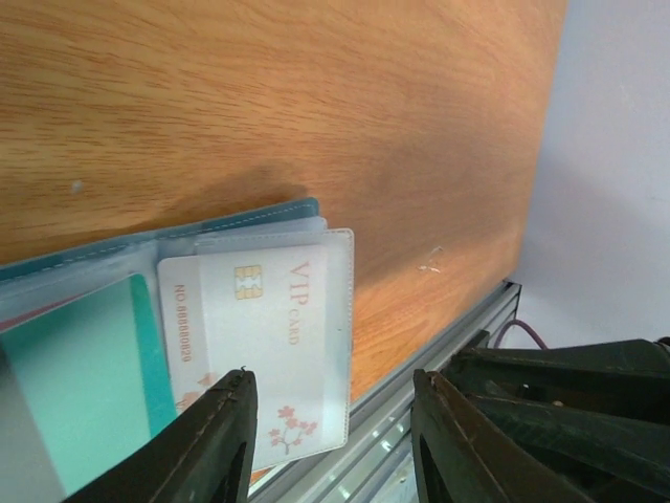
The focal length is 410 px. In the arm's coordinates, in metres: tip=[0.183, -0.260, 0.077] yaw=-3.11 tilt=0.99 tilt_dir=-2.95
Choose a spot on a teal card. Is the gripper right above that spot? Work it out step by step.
Teal card: pixel (87, 361)
Spot straight below the gripper: (181, 325)
Error right in the image ~ -0.027 m
Error up in the image ~ 0.002 m
Image right, in the arm's axes = (cos(yaw), sin(yaw)) = (cos(-3.11), sin(-3.11)) = (-1.000, -0.032)
Image up, in the arm's axes = (-sin(yaw), cos(yaw)) = (0.032, -1.000)
Move = error right * image right + error up * image up = -0.027 * (-1.000, -0.032) + 0.002 * (0.032, -1.000) = (0.027, -0.001) m
Target = tip + move = (0.183, -0.260) + (0.027, -0.001) = (0.210, -0.261) m
Length of the move = sqrt(0.027**2 + (-0.001)**2) = 0.027 m
Lined up (within 0.02 m)? 0.027 >= 0.02, so no
